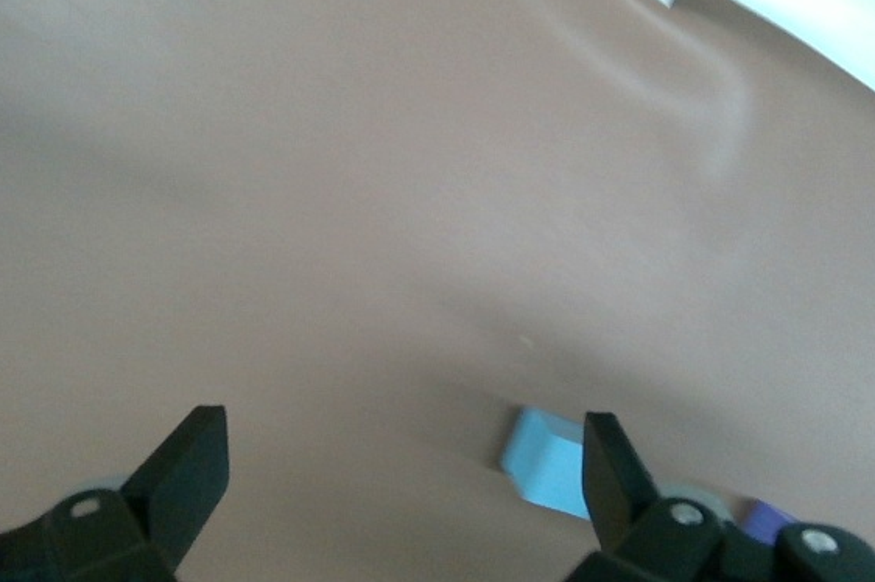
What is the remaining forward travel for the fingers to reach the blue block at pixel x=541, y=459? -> About 0.324 metres
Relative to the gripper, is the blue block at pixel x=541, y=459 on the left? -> No
